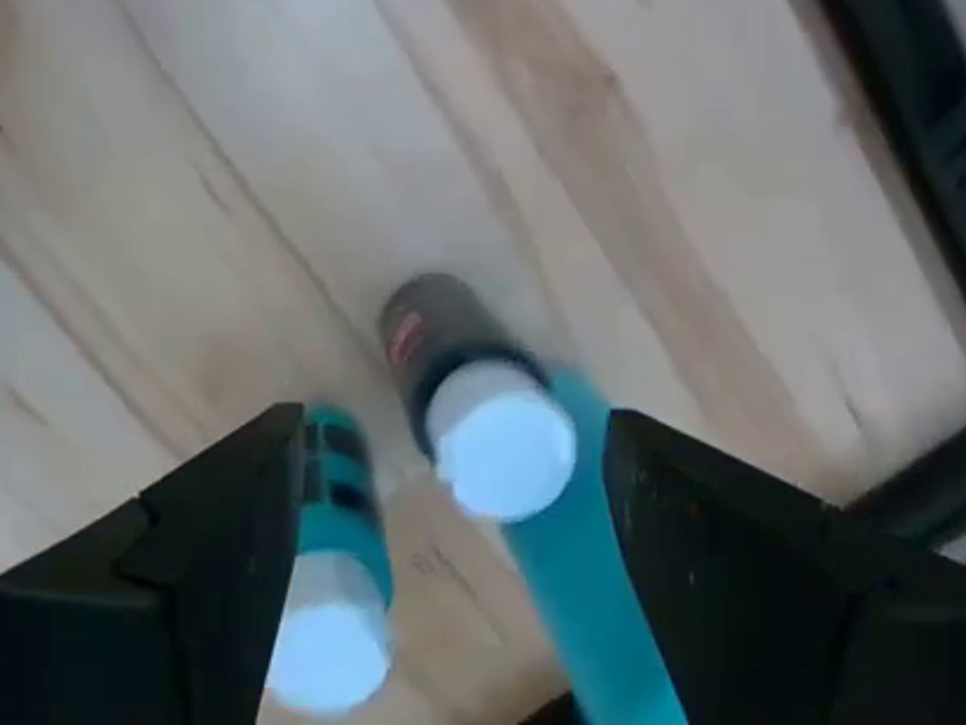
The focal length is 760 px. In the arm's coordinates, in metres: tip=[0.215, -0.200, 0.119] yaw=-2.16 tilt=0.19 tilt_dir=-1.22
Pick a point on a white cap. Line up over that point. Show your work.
White cap: at (504, 433)
Where the gripper would land: (378, 279)
Gap right in the picture ≈ 0.015 m
Gap up in the picture ≈ -0.013 m
Picture right, in the arm's axes = (cos(yaw), sin(yaw)) = (cos(-2.16), sin(-2.16)) = (-0.556, -0.831)
Picture up, in the arm's axes = (-sin(yaw), cos(yaw)) = (0.831, -0.556)
Move = gap right · picture right + gap up · picture up = 0.015 · (-0.556, -0.831) + (-0.013) · (0.831, -0.556) = (-0.019, -0.005) m
New position = tip + move = (0.215, -0.200) + (-0.019, -0.005) = (0.196, -0.205) m
Distance to move = √((-0.019)² + (-0.005)²) = 0.01965 m
Already lined up (within 0.02 m)? 0.01965 < 0.02, so yes
